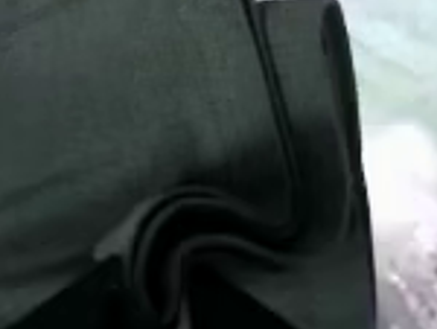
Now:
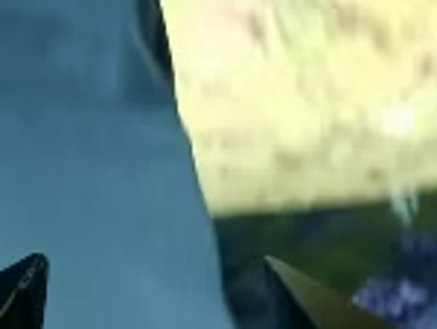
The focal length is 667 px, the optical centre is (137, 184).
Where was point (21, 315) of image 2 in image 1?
on the gripper
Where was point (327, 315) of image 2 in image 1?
on the gripper
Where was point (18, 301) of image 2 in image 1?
on the gripper
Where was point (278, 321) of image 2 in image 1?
on the gripper
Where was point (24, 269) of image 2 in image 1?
on the gripper
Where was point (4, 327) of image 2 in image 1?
on the gripper
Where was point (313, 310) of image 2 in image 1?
on the gripper
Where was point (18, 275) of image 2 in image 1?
on the gripper
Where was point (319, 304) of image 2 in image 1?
on the gripper
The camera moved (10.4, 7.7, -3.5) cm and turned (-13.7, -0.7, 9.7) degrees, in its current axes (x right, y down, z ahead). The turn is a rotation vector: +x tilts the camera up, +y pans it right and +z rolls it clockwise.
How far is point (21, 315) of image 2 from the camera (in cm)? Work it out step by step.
Match in image 1: it moves with the camera, so can't triangulate
Estimated depth: about 14.4 cm
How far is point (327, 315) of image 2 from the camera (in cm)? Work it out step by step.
Match in image 1: it moves with the camera, so can't triangulate
Estimated depth: about 12.7 cm
